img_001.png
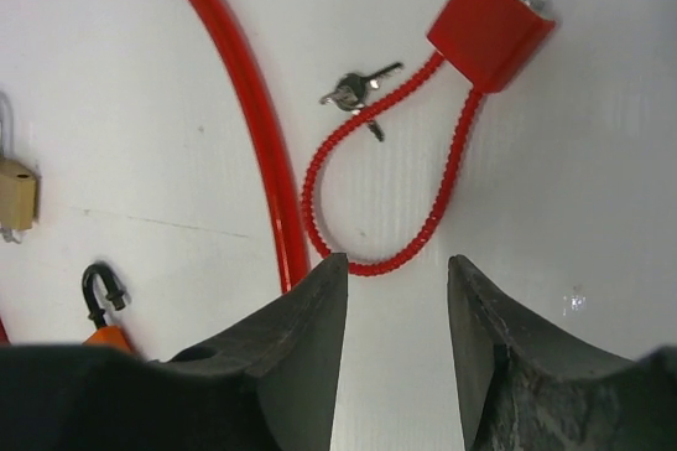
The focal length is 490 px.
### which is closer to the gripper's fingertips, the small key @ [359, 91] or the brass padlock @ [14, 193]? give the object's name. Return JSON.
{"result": "small key"}

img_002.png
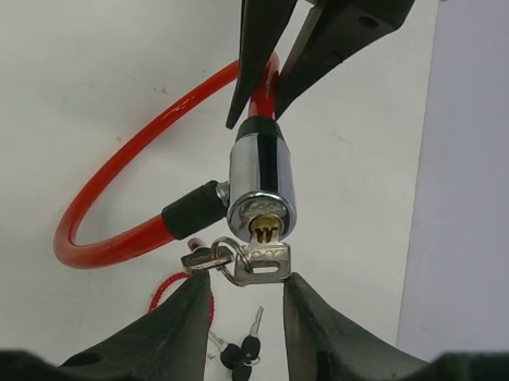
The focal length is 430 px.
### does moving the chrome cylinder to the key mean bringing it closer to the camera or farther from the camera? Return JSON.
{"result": "farther"}

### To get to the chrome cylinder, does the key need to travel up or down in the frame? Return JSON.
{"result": "up"}

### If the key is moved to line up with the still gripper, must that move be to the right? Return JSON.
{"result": true}

